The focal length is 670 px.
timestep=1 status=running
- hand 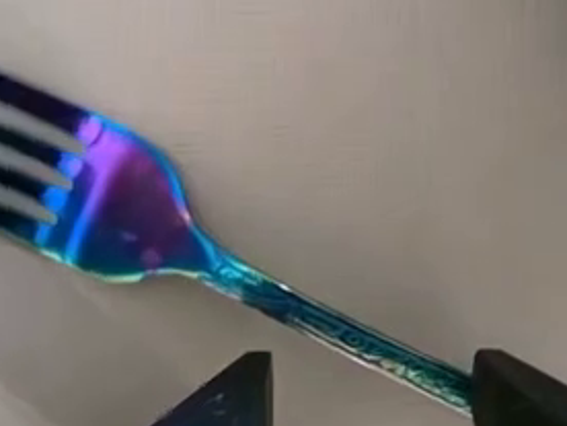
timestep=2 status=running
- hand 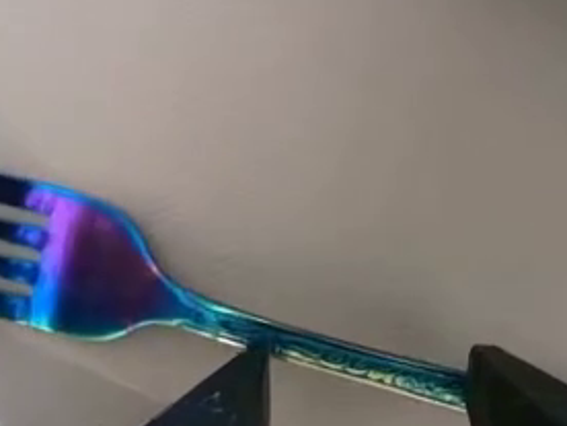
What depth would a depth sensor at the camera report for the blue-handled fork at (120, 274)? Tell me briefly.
The z-distance from the camera to the blue-handled fork at (120, 274) is 11.7 cm.
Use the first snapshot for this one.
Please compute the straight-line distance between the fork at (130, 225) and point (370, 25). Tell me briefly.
Going straight from the fork at (130, 225) to point (370, 25) covers 5.3 cm.
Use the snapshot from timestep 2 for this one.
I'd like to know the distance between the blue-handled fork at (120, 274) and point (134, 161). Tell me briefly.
The distance from the blue-handled fork at (120, 274) to point (134, 161) is 2.0 cm.
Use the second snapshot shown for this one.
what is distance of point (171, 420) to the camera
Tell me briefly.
The distance from the camera to point (171, 420) is 7.7 cm.
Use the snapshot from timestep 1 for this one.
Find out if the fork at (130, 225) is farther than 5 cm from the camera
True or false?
True
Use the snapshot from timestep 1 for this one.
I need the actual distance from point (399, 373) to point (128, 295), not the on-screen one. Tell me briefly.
In the real scene, point (399, 373) and point (128, 295) are separated by 5.1 cm, point to point.
